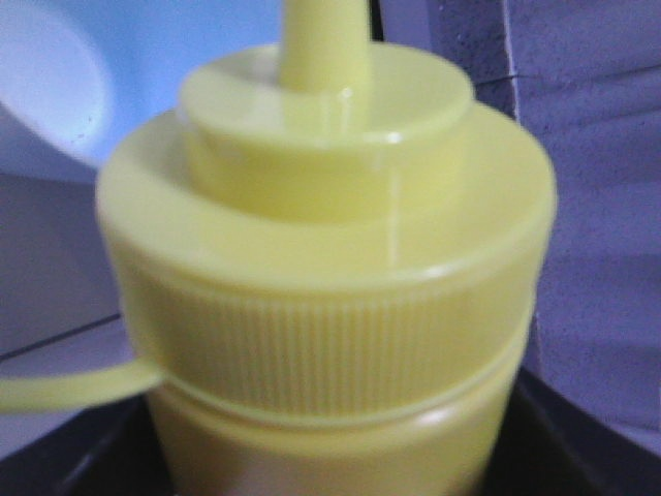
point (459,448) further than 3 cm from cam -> Yes.
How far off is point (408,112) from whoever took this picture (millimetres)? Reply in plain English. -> The estimated depth of point (408,112) from the camera is 61 mm.
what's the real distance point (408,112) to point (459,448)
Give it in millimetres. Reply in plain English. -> Going straight from point (408,112) to point (459,448) covers 45 mm.
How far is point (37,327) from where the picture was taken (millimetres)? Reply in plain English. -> Relative to the camera, point (37,327) sits at a depth of 152 mm.
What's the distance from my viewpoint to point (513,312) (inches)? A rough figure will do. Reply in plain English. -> Point (513,312) is at a depth of 3 in.
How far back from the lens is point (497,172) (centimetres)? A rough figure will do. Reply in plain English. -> From the lens, point (497,172) is about 7 cm away.
